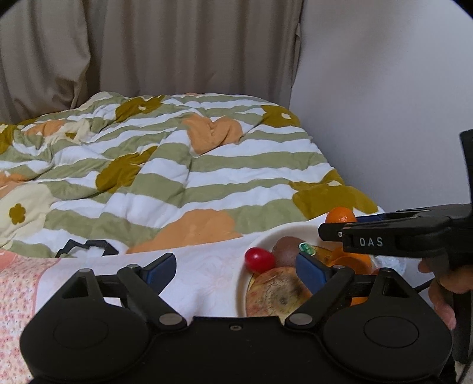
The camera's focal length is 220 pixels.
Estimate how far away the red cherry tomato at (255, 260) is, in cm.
22.7
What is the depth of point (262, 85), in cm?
120.2
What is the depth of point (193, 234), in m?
0.442
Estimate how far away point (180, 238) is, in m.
0.436
